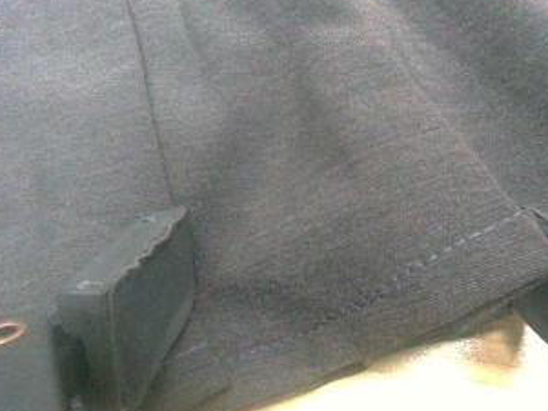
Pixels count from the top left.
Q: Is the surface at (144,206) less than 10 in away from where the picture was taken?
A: yes
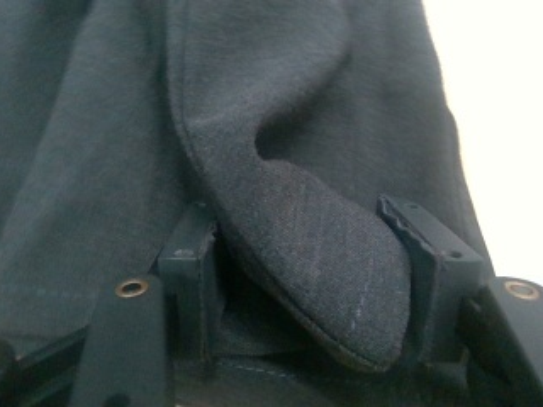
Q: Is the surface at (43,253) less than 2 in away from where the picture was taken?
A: no
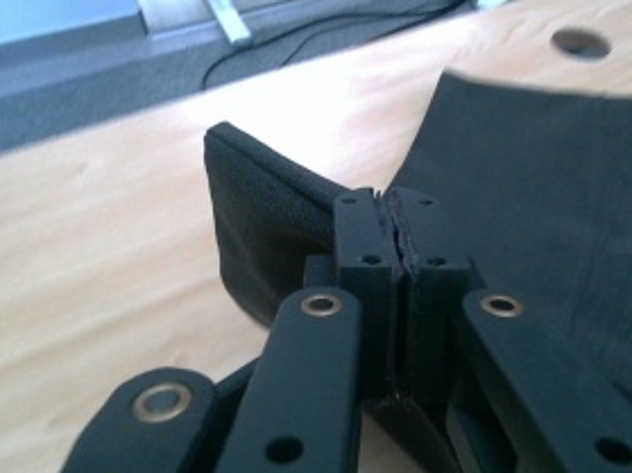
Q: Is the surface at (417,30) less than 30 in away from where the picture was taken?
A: yes
